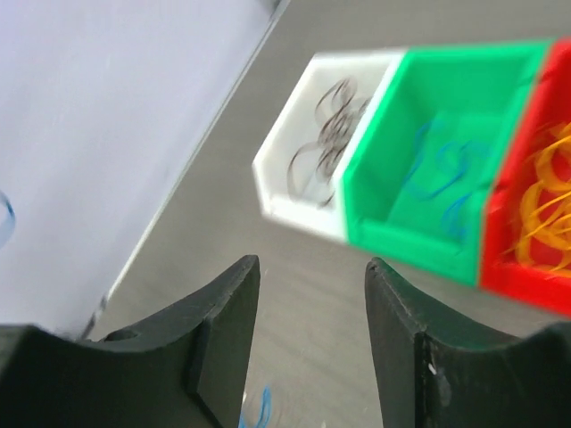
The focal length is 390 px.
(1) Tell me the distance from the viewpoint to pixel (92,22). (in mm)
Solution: 595 mm
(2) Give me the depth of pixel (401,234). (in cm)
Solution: 30.4 cm
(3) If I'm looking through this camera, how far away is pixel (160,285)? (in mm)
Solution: 547 mm
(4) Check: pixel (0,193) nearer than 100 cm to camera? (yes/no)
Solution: yes
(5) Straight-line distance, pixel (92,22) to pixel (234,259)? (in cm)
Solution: 42.1 cm
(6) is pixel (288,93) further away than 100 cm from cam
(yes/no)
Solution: no
